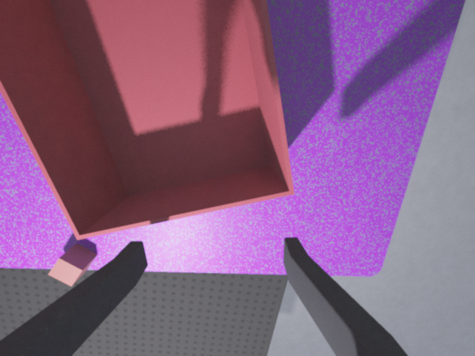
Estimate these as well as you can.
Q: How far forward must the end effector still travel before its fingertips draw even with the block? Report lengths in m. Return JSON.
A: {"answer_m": 0.070}
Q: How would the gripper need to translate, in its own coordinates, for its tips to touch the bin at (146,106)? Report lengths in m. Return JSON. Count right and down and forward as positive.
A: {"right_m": -0.080, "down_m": -0.100, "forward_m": 0.104}
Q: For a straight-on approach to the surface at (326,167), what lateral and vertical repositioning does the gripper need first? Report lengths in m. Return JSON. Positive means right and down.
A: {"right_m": 0.121, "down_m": -0.032}
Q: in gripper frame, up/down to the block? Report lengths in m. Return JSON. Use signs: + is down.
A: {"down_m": 0.075}
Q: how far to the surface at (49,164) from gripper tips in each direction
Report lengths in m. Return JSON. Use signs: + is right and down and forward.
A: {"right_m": -0.123, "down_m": -0.059, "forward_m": 0.023}
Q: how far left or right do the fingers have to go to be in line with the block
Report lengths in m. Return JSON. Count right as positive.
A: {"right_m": -0.176}
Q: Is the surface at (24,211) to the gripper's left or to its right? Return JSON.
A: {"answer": "left"}
